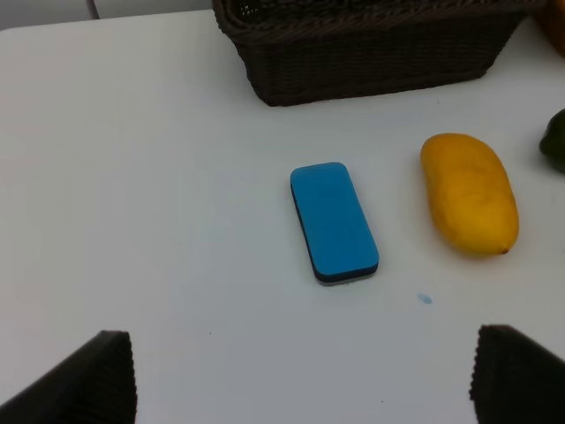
What gripper opening do I need for the blue eraser block seen at [342, 247]? A rough figure will do. Reply in plain English. The physical width of the blue eraser block seen at [342, 247] comes out to 2 inches.
How far does the dark basket seen at [306, 50] sit from the blue eraser block seen at [342, 247]? A rough figure will do. Reply in plain English. The estimated distance from the dark basket seen at [306, 50] to the blue eraser block seen at [342, 247] is 7 inches.
distance camera the mango seen at [473, 209]
A rough figure will do. Reply in plain English. The mango seen at [473, 209] appears at a camera distance of 15 inches.
